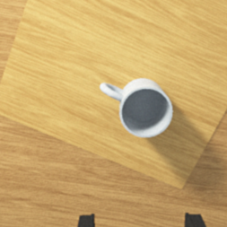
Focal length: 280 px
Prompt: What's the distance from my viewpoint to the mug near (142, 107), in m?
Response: Approximately 0.47 m.

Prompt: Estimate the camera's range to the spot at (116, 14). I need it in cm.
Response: The spot at (116, 14) sits about 43 cm away.

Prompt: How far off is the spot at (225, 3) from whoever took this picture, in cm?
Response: The spot at (225, 3) sits about 42 cm away.

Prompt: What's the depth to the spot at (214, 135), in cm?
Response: The spot at (214, 135) sits about 48 cm away.

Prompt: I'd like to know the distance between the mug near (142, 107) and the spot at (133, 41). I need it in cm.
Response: approx 11 cm

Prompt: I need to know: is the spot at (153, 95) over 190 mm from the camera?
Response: Yes

